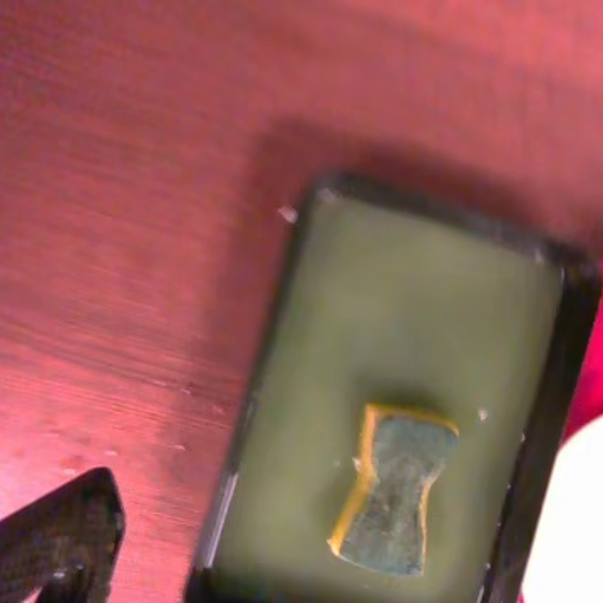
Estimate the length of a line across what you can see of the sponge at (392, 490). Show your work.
True size ≈ 9.6 cm
Opposite edges: (372, 568), (414, 409)
Apparent size = √((414 − 372)² + (568 − 409)²) = 164 px
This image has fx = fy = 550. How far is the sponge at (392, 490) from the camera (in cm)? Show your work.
Distance from the camera = focal length × true size ÷ apparent size = 550 × 9.6 ÷ 164 = 32.2 cm
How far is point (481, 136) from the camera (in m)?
0.359
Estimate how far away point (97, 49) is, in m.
0.327
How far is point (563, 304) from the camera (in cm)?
35.7
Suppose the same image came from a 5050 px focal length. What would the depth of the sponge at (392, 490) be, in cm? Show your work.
Distance from the camera = focal length × true size ÷ apparent size = 5050 × 9.6 ÷ 164 = 295.6 cm
